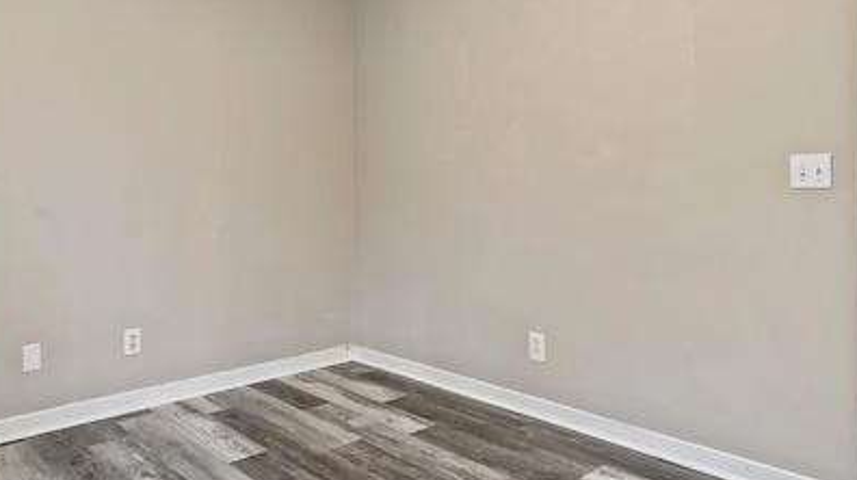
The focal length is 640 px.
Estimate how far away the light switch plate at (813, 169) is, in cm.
219.1
